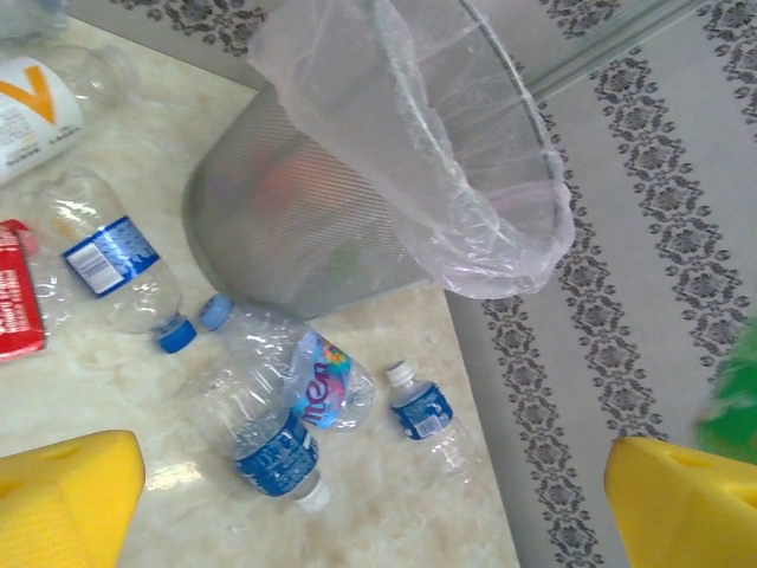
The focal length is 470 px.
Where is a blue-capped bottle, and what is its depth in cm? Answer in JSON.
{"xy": [79, 219], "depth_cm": 33.1}
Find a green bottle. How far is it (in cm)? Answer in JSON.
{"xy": [726, 425], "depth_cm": 17.7}
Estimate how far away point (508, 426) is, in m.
0.744
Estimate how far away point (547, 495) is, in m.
0.701
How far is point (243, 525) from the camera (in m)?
0.399
